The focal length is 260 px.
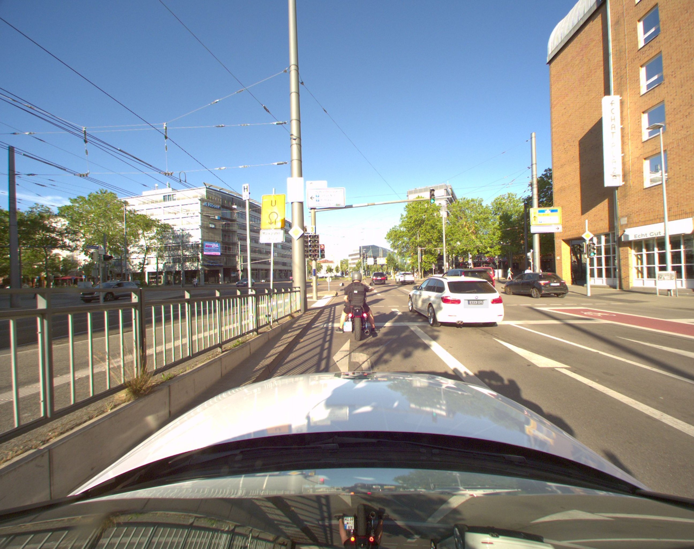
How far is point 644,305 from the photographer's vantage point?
1107 centimetres

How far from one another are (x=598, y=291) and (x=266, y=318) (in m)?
20.5

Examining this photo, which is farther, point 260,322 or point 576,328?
point 576,328

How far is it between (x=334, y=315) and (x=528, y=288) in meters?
13.0

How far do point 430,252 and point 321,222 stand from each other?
199 feet

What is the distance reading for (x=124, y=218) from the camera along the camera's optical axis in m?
51.7

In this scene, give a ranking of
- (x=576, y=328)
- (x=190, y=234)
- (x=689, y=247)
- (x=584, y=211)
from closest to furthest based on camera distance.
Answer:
(x=576, y=328)
(x=689, y=247)
(x=584, y=211)
(x=190, y=234)

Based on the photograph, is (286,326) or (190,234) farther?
(190,234)

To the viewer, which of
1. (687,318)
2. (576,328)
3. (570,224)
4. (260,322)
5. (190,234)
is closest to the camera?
(260,322)

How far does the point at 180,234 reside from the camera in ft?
221

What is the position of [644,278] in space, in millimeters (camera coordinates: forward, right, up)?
(15902, 17916, -352)

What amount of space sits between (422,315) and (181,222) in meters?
75.8

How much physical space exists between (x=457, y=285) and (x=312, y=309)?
19.2ft

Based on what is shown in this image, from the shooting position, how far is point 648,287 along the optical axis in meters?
15.6

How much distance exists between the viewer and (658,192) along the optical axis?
14813 millimetres

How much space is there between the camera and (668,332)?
21.0 ft

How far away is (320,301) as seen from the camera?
46.6 ft

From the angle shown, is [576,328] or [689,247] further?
[689,247]

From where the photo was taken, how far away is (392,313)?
9.84m

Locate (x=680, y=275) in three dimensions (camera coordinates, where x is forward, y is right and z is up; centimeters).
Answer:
(1414, 1791, -16)

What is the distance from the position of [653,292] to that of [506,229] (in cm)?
3654

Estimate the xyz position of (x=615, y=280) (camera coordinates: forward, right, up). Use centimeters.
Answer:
(1781, 1808, -48)

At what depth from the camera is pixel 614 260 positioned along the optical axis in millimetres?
17786
